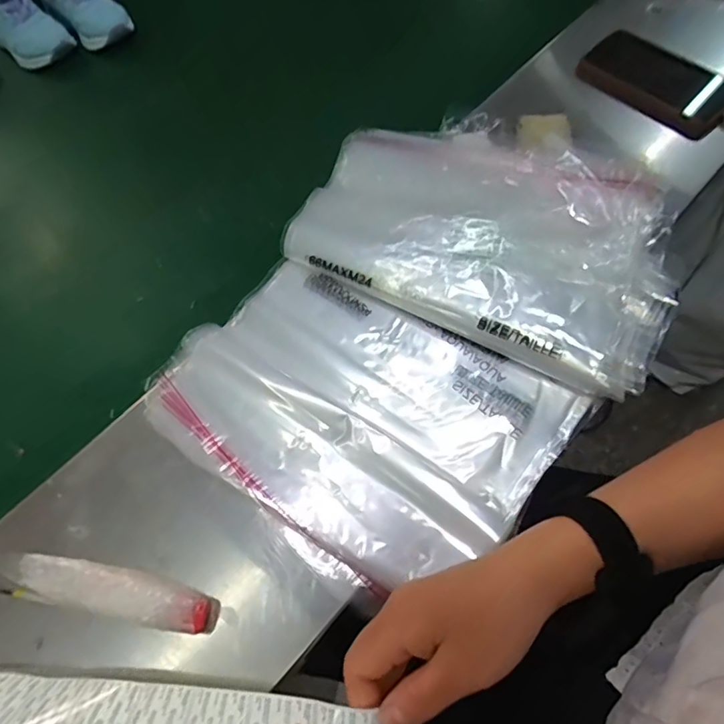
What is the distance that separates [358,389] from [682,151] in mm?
478

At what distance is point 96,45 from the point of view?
2.324 ft

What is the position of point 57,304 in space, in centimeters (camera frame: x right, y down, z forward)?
(-46.5, -8.7, 81.8)

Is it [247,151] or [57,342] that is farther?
[57,342]

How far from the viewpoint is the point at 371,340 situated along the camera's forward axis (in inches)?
17.85

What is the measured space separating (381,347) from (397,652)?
0.239 metres

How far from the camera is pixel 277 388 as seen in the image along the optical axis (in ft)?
1.431

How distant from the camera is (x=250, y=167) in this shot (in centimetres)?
74.3

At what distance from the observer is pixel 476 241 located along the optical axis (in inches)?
17.42

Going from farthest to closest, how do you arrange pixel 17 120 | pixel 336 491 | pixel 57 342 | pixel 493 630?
pixel 57 342, pixel 17 120, pixel 336 491, pixel 493 630

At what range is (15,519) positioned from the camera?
417 mm

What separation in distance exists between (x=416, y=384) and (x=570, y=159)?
0.255 metres

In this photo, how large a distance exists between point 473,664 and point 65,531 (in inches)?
12.64

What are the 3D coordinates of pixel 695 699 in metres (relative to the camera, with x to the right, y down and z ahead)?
(0.141, 0.143, 0.227)

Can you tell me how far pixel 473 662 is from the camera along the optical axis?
0.857ft

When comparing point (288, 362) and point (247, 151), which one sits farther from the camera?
point (247, 151)

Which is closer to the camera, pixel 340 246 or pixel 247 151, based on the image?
pixel 340 246

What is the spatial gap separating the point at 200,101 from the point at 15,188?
0.295 metres

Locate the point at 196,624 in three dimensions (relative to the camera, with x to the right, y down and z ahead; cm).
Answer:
(-11.3, 17.9, 36.4)

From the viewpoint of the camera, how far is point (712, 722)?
21.1 cm

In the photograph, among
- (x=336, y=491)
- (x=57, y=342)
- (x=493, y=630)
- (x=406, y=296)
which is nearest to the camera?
(x=493, y=630)

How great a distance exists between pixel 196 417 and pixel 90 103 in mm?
568

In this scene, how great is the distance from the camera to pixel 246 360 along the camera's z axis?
0.449m
